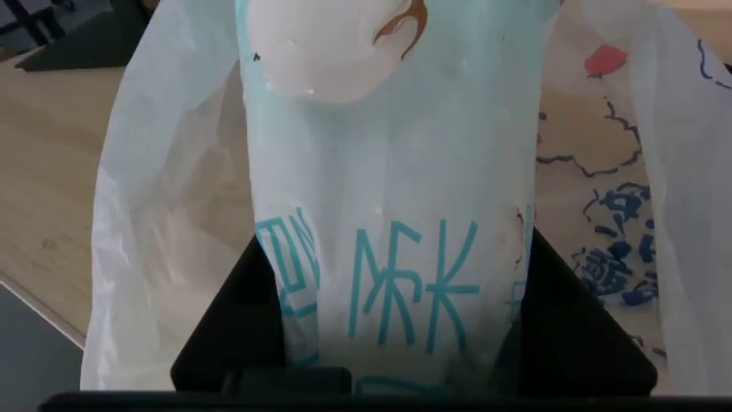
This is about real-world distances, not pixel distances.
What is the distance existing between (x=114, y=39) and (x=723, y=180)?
0.645m

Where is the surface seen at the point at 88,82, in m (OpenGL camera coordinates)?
(-0.326, 0.149, -0.445)

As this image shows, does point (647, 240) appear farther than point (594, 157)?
No

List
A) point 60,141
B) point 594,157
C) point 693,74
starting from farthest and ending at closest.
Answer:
point 60,141 → point 594,157 → point 693,74

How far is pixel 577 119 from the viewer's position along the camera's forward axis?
0.256 metres

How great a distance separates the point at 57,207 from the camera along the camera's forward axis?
0.288 m

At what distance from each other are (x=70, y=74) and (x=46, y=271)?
351 millimetres

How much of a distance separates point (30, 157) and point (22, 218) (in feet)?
0.308

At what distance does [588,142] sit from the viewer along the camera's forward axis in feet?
0.793

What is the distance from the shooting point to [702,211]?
127 mm

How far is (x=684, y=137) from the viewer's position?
0.447 ft

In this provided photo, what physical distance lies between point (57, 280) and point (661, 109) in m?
0.333

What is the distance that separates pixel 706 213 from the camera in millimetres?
127

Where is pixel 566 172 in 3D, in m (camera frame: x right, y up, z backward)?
(0.126, 0.022, -0.231)

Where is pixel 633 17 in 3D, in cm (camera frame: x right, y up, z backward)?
(13.8, 9.7, -18.9)

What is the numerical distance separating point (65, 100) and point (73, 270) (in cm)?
28.1

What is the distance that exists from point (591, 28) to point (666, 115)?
0.105 metres

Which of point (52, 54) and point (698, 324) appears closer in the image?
point (698, 324)

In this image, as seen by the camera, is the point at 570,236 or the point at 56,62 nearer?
the point at 570,236

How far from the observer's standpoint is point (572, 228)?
203mm

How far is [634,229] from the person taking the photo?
19.3 cm

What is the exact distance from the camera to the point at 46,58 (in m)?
0.503

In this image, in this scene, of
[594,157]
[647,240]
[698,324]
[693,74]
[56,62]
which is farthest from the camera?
[56,62]
